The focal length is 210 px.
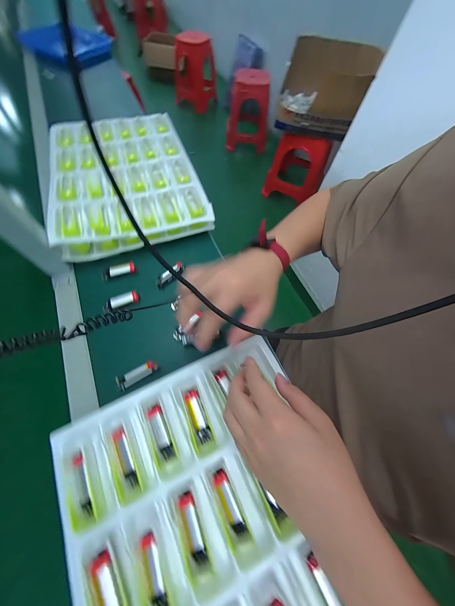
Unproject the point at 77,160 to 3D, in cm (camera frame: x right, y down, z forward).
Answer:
(-38.6, -36.8, 53.3)

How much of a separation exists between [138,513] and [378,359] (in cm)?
32.5

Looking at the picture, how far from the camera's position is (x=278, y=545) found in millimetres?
235

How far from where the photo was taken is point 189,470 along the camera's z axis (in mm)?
261

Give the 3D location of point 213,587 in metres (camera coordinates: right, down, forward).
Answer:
(-0.015, 0.301, 0.219)

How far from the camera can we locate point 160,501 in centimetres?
24.6

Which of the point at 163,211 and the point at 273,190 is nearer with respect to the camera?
the point at 163,211

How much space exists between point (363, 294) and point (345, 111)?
139.7 centimetres

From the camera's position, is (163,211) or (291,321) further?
(291,321)

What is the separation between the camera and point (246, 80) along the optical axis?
1.609 meters

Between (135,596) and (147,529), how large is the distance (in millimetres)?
52

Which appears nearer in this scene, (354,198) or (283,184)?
(354,198)

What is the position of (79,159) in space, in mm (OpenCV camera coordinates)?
(-382, -371, 533)

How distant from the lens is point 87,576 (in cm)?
21.4

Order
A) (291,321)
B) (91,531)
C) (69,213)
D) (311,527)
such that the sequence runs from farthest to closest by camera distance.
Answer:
(291,321)
(69,213)
(91,531)
(311,527)

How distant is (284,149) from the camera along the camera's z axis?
4.549 feet

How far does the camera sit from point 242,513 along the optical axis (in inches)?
9.53

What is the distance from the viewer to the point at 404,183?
0.212 metres

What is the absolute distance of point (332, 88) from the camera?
3.267ft

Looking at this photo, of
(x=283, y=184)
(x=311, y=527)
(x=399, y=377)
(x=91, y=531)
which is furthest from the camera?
(x=283, y=184)

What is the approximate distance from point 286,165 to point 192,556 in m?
2.097

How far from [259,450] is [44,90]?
4.614 ft

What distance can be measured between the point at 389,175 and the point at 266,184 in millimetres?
1535
